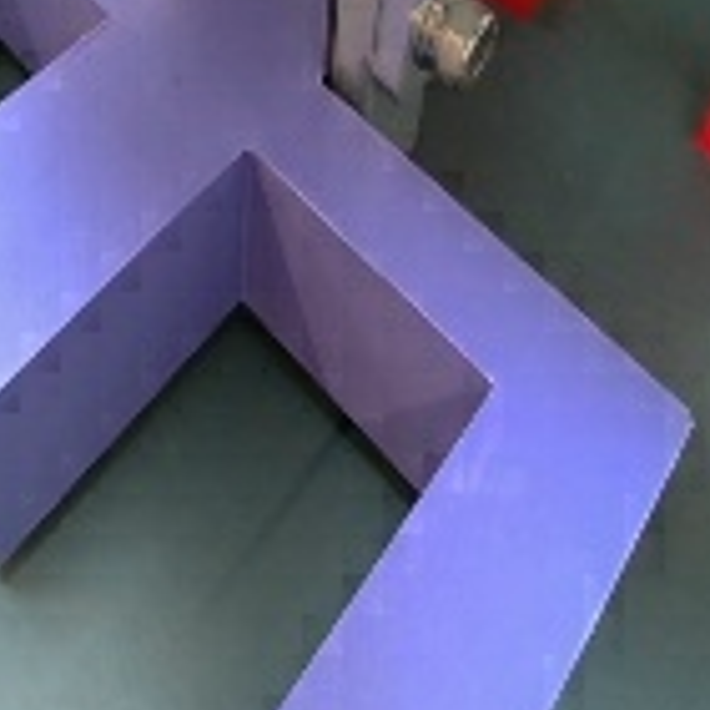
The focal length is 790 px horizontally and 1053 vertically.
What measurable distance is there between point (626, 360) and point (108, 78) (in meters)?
0.079

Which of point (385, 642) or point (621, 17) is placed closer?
point (385, 642)

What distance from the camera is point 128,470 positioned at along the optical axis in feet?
0.402

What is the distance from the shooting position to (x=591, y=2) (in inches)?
7.42

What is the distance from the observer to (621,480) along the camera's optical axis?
0.099 metres

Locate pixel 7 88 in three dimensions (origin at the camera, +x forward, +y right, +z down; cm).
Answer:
(15.1, -7.1, -4.1)

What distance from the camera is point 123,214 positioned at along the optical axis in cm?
10.5

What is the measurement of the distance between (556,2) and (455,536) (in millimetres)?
127

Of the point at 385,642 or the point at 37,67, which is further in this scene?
the point at 37,67

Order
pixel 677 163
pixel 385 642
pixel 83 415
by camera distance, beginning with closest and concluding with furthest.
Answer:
pixel 385 642 → pixel 83 415 → pixel 677 163

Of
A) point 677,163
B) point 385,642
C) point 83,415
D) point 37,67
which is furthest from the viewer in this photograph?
point 677,163

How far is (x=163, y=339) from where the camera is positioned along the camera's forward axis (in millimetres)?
120

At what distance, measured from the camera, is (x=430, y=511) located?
0.094m

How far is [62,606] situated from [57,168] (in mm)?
48

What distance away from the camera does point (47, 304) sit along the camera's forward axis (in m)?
0.097

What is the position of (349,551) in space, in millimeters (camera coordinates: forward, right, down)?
(123, -1, 22)

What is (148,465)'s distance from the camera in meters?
0.123

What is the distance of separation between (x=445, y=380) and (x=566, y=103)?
0.276 feet

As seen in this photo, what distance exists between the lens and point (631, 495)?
9.8cm

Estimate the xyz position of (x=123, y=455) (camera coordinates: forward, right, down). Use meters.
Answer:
(0.123, -0.037, 0.012)

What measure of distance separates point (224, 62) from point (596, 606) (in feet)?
0.254

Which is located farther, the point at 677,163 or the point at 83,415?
the point at 677,163

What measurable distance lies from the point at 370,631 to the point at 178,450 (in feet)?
0.163
